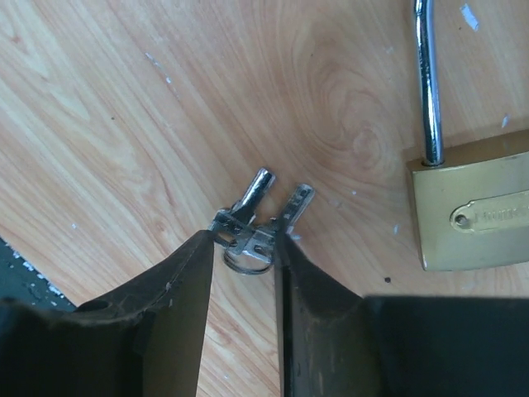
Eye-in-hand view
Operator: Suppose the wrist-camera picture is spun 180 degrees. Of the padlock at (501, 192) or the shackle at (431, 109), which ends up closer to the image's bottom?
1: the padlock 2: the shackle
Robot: 2: the shackle
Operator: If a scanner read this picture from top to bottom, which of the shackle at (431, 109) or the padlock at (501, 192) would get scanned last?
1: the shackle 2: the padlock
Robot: 2: the padlock
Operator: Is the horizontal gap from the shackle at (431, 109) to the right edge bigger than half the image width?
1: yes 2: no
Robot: 2: no
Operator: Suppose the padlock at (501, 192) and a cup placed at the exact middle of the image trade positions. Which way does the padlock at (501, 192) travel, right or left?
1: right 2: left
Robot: 2: left
